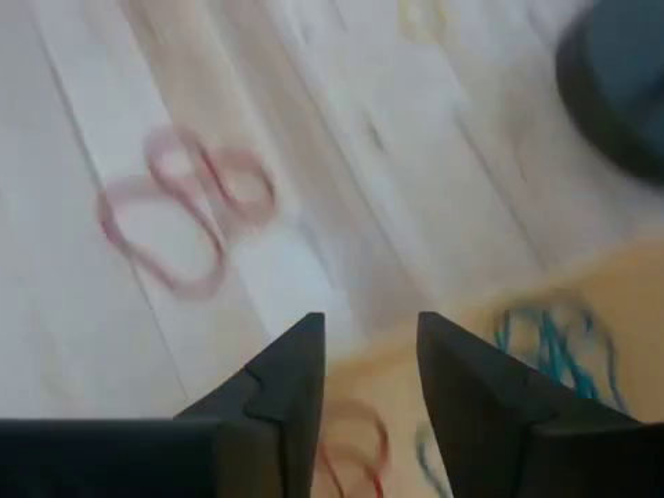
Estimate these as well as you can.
* **depth at pixel column 598, row 389 (millimetres):** 237
* **est. distance pixel column 598, row 389 to pixel column 170, row 361 (millimetres):** 220
* **pixel column 11, row 360 distance to camera (millimetres):** 193
* **depth reading for pixel column 429, row 303 (millimetres):** 238
* **sensor-to-pixel column 210, row 372 distance (millimetres):** 207
